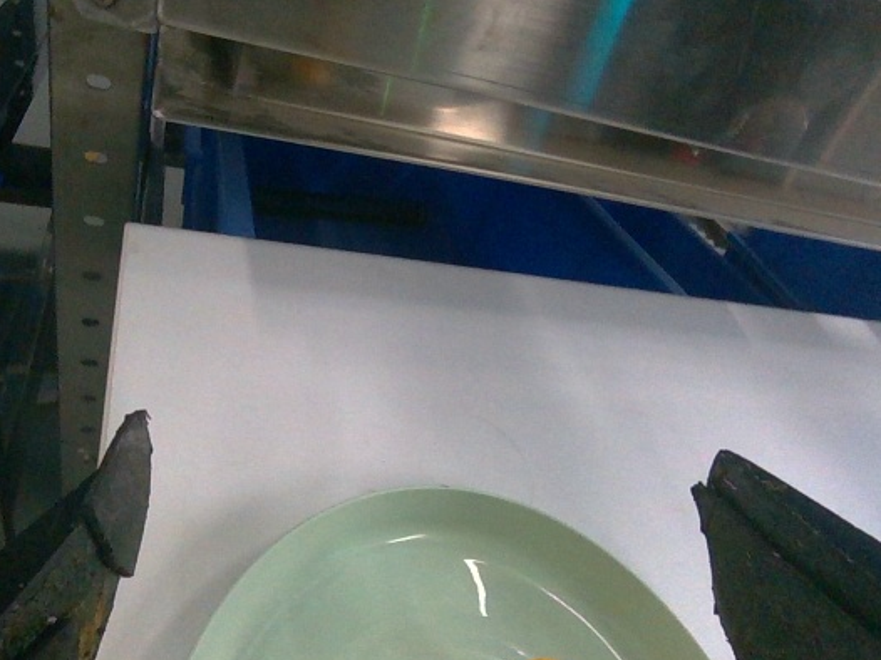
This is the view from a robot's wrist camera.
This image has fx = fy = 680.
[request] State the distance between the gripper fingertips and the green plate. (Unit: centimetres) Reply in plain English.
[reply] Close to 14.1 cm.
